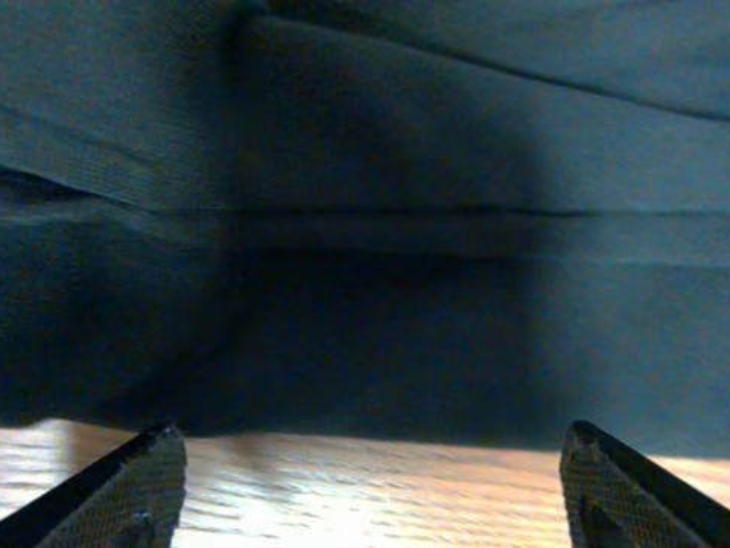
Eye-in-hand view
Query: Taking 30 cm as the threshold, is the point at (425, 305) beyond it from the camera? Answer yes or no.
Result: no
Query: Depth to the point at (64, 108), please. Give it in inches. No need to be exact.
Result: 4
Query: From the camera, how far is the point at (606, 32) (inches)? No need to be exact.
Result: 5
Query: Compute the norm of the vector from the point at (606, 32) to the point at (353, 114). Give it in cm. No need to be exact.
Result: 8
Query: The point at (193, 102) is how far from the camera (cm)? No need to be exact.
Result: 10
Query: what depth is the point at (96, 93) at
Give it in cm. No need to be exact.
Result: 10
